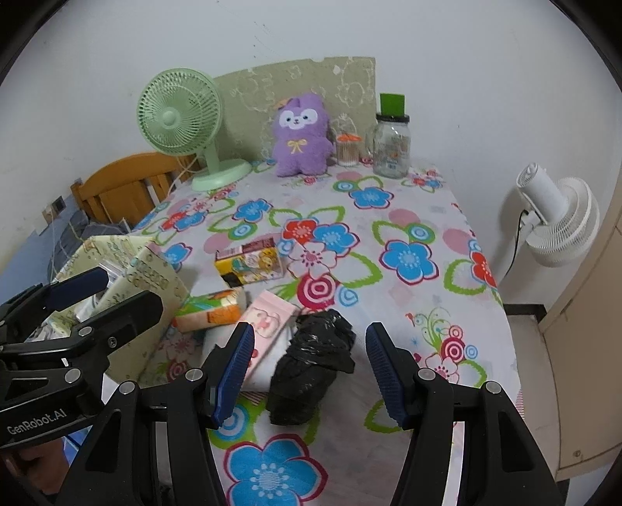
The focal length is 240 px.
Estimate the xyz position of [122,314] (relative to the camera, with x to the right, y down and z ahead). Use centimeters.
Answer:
(-8.5, 2.2, 8.4)

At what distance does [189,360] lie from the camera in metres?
0.222

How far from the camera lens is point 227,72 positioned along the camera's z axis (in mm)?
469

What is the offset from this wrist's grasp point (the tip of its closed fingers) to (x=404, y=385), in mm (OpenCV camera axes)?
(32, 4, -58)

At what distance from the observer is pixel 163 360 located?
0.724 ft

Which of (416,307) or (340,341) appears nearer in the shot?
(340,341)

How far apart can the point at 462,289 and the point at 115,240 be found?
0.460 m

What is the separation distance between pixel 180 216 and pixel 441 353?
52.4 centimetres

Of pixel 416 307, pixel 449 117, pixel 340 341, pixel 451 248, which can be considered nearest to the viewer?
pixel 340 341

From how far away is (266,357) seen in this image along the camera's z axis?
0.199m

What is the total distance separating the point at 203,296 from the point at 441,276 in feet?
0.937

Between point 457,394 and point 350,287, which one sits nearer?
point 457,394

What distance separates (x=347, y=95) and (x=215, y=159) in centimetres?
37.8

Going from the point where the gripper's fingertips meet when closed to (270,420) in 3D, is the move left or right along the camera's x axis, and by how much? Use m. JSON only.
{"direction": "left", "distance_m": 0.032}

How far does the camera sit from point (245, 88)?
503mm

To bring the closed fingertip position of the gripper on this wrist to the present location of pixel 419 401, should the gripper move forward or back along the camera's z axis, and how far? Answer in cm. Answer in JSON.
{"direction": "back", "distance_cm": 6.3}

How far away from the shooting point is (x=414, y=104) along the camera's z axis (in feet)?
1.513

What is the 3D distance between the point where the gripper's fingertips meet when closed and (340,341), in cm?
8.2

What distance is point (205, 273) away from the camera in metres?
0.318

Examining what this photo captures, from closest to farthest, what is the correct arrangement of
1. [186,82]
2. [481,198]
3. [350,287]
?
[350,287]
[186,82]
[481,198]

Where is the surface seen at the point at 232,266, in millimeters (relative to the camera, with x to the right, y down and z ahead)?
(-88, 0, 265)

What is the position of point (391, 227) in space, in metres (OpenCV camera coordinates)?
(0.127, -0.061, 0.350)

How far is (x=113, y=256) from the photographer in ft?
0.884

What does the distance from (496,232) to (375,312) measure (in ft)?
2.370

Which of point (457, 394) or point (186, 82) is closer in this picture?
point (457, 394)

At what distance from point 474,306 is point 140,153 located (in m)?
1.028

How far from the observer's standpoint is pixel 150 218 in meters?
0.487
